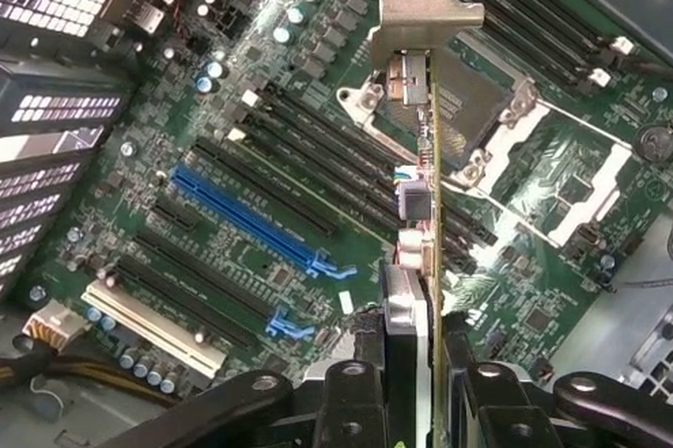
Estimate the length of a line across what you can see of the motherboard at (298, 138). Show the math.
True size ≈ 30.2 cm
Edge pixels: (129, 27), (577, 321)
Size in pixels = √((577 - 129)² + (321 - 27)²) = 536 px
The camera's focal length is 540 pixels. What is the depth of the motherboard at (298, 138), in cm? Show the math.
Depth = focal length · true size / size in pixels = 540 · 30.2 / 536 = 30.4 cm
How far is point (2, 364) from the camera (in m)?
0.244
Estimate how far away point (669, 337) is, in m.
0.334
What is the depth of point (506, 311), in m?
0.316
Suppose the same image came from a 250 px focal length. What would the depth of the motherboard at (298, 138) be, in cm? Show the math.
Depth = focal length · true size / size in pixels = 250 · 30.2 / 536 = 14.1 cm
